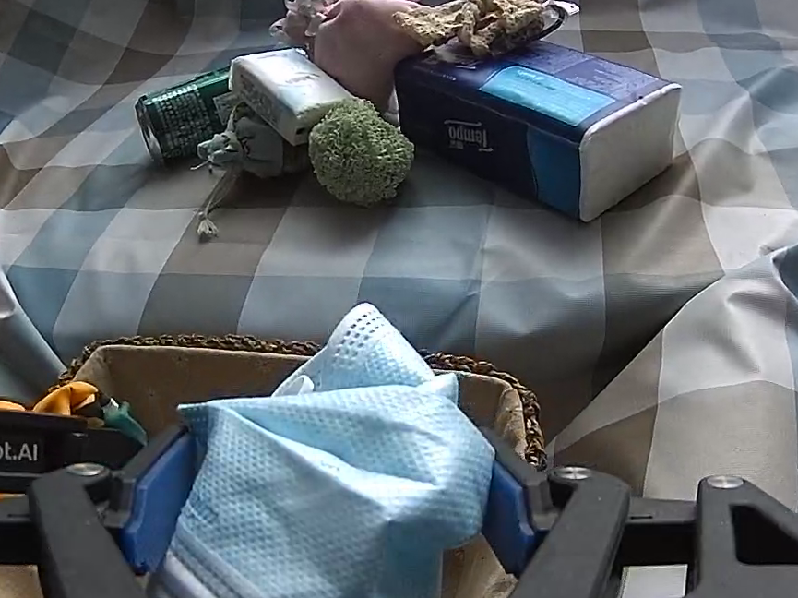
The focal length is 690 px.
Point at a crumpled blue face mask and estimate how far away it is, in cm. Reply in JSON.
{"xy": [332, 475], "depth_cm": 11.0}
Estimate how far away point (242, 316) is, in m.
0.374
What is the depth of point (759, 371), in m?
0.238
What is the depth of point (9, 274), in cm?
44.2
